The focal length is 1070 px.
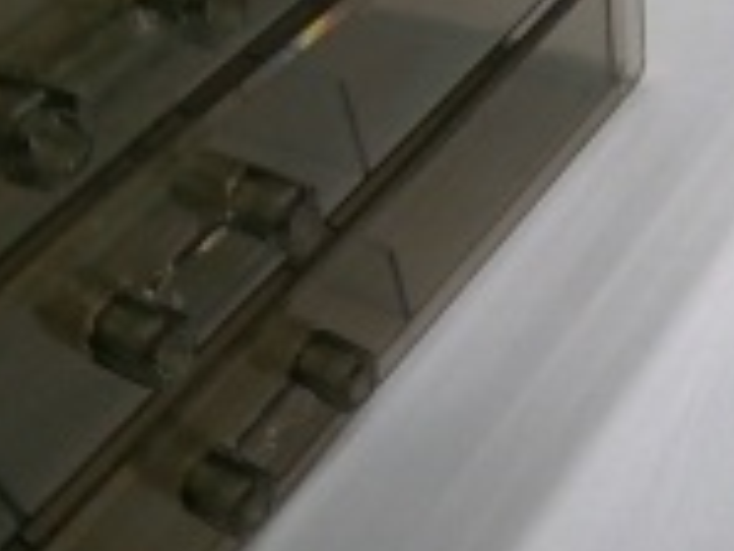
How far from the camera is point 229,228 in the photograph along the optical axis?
14.1cm

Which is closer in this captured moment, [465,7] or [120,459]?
[120,459]

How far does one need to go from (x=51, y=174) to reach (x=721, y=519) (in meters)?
0.110

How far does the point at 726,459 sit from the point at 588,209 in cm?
6.1

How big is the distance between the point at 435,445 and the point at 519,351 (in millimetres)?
24

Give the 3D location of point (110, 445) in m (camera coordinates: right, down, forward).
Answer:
(-0.034, 0.023, 0.141)

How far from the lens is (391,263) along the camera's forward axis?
0.586 feet

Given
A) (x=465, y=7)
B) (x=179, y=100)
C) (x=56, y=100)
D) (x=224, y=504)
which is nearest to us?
(x=56, y=100)

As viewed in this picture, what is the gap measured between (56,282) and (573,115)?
0.120 meters

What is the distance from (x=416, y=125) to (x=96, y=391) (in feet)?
0.222

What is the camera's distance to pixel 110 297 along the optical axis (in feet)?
0.435

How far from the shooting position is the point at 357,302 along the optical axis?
0.175 m

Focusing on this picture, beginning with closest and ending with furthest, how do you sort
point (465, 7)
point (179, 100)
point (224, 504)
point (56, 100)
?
point (56, 100) → point (179, 100) → point (224, 504) → point (465, 7)

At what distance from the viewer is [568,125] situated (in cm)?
21.2

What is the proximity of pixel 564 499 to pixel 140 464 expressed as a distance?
0.066 m

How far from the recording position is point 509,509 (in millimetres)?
167

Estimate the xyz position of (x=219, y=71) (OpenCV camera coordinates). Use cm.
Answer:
(-1.9, -2.6, 13.5)

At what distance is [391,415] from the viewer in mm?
184

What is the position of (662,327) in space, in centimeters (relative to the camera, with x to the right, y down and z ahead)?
(5.1, 0.9, 18.6)

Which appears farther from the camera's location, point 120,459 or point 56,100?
point 120,459

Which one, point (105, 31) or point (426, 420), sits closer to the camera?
point (105, 31)

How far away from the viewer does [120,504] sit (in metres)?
0.146

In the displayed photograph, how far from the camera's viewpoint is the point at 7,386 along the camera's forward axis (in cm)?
12.5
